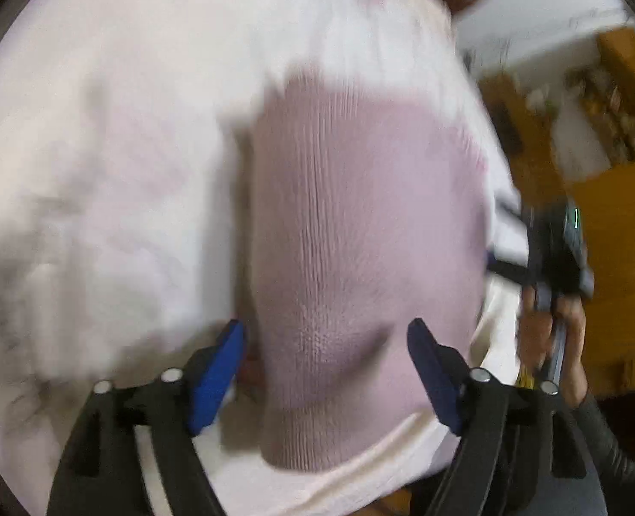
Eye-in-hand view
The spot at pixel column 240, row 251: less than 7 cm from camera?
No

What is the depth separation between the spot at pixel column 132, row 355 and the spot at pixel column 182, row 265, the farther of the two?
2.2 cm

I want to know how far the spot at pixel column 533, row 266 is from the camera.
20.4 cm

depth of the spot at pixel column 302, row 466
8.7 cm

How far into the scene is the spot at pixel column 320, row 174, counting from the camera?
9.5 cm

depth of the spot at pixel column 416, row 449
16.0 cm

